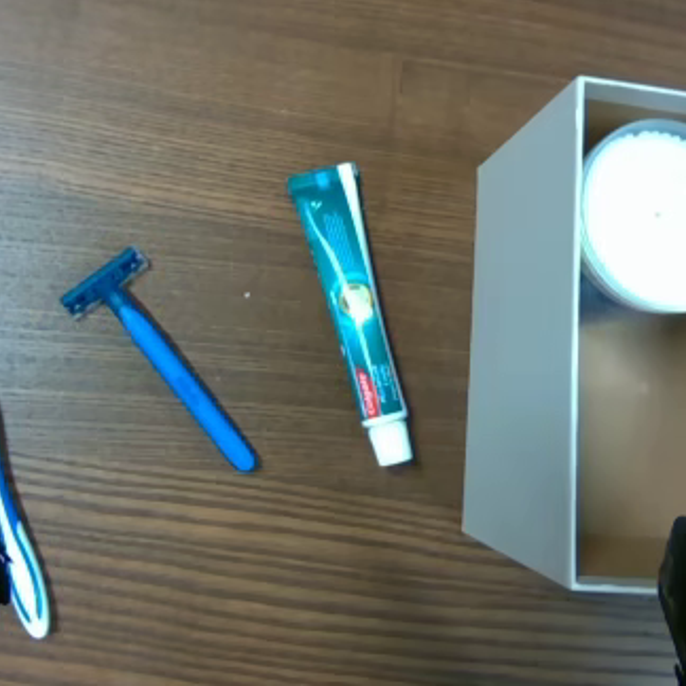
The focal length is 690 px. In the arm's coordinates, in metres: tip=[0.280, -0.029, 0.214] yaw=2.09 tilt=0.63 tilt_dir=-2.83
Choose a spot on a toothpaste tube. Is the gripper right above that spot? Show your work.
Toothpaste tube: pixel (322, 189)
Going straight down, the gripper lands at: (257, 456)
Offset right in the image ~ 0.027 m
Offset up in the image ~ 0.126 m
Image right, in the arm's axes = (cos(yaw), sin(yaw)) = (cos(2.09), sin(2.09)) = (-0.496, 0.868)
Image up, in the arm's axes = (-sin(yaw), cos(yaw)) = (-0.868, -0.496)
Move = offset right * image right + offset up * image up = 0.027 * (-0.496, 0.868) + 0.126 * (-0.868, -0.496) = (-0.123, -0.039) m
New position = tip + move = (0.280, -0.029) + (-0.123, -0.039) = (0.157, -0.068) m
Length of the move = sqrt((-0.123)**2 + (-0.039)**2) = 0.129 m
Lined up (within 0.02 m)? 0.129 >= 0.02, so no
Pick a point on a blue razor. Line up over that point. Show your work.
Blue razor: pixel (102, 286)
Going straight down, the gripper lands at: (257, 456)
Offset right in the image ~ -0.071 m
Offset up in the image ~ 0.074 m
Image right, in the arm's axes = (cos(yaw), sin(yaw)) = (cos(2.09), sin(2.09)) = (-0.496, 0.868)
Image up, in the arm's axes = (-sin(yaw), cos(yaw)) = (-0.868, -0.496)
Move = offset right * image right + offset up * image up = -0.071 * (-0.496, 0.868) + 0.074 * (-0.868, -0.496) = (-0.029, -0.098) m
New position = tip + move = (0.280, -0.029) + (-0.029, -0.098) = (0.251, -0.127) m
Length of the move = sqrt((-0.029)**2 + (-0.098)**2) = 0.102 m
Lined up already (within 0.02 m)? 0.102 >= 0.02, so no
